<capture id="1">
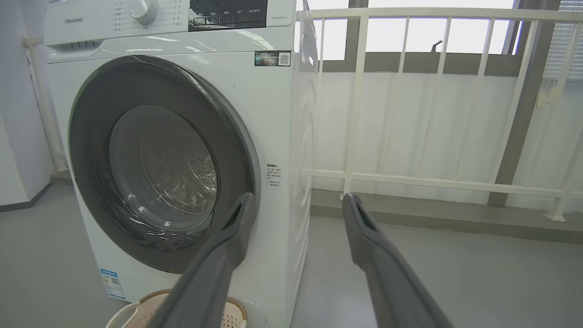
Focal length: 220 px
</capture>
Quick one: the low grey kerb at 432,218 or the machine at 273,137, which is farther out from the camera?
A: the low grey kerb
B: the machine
A: the low grey kerb
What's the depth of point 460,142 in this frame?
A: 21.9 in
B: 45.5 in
B: 45.5 in
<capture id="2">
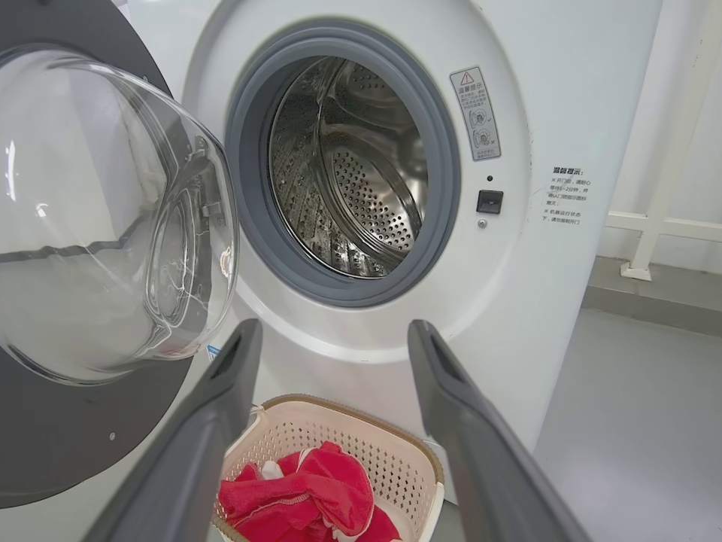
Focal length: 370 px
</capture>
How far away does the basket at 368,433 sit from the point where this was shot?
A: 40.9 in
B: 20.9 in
B: 20.9 in
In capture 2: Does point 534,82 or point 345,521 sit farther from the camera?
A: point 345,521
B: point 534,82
A: point 345,521
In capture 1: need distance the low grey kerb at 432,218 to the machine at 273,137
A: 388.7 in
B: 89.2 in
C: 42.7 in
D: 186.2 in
C: 42.7 in
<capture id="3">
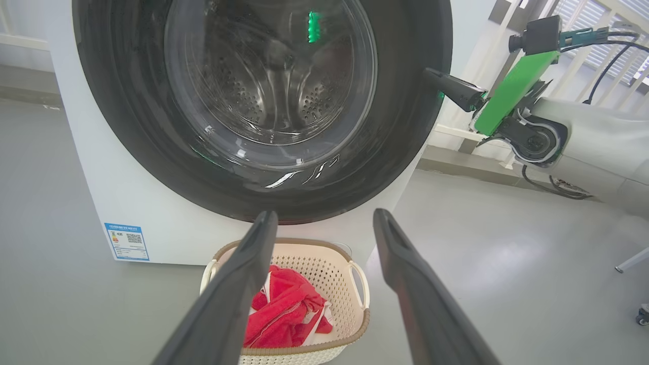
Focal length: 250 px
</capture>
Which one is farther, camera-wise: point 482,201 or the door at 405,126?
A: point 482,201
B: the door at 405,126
A: point 482,201
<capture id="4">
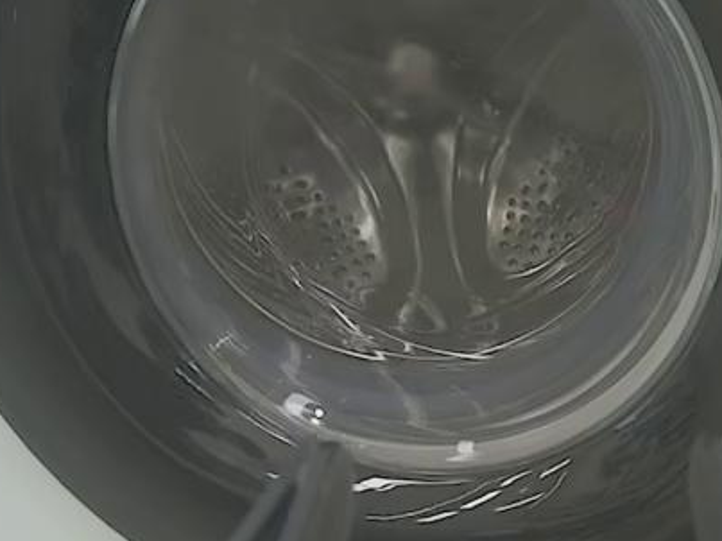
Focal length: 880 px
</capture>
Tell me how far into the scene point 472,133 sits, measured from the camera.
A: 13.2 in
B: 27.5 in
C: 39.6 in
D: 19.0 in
D: 19.0 in
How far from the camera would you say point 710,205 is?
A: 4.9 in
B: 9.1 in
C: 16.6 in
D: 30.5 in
C: 16.6 in
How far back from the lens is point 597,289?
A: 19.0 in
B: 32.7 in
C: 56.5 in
A: 19.0 in
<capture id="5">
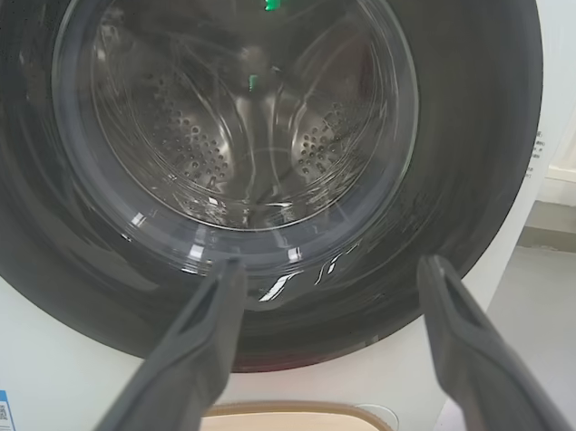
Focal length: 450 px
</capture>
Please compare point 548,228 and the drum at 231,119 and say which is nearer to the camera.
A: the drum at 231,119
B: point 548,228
A: the drum at 231,119
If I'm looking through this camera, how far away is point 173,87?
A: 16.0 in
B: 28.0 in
A: 16.0 in
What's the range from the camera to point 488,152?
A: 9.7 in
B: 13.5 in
B: 13.5 in
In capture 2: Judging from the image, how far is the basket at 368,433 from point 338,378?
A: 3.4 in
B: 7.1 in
A: 3.4 in
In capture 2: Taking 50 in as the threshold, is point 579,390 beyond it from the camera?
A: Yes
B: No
B: No
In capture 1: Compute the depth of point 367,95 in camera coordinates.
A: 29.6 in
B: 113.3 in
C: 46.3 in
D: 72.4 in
C: 46.3 in
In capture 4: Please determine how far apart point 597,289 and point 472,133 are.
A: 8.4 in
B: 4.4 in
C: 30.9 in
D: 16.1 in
B: 4.4 in
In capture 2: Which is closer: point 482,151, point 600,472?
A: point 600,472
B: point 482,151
B: point 482,151
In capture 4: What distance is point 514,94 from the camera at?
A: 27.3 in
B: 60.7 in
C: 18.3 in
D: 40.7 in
C: 18.3 in
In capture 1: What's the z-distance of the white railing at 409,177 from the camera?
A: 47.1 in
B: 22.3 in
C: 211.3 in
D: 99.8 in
A: 47.1 in
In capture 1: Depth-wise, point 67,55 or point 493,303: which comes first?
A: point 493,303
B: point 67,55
B: point 67,55
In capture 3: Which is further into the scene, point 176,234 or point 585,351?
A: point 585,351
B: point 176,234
A: point 585,351
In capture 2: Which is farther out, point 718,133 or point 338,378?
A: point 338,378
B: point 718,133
B: point 718,133
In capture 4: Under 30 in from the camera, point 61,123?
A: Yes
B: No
A: Yes
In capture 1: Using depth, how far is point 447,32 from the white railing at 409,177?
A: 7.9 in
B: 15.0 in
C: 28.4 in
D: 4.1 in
C: 28.4 in
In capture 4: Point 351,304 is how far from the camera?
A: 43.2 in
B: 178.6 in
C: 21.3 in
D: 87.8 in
C: 21.3 in
